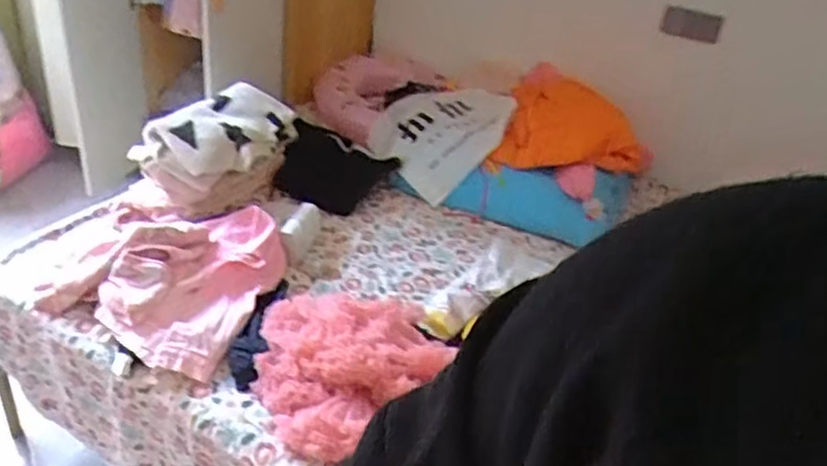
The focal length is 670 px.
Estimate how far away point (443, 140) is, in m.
1.909
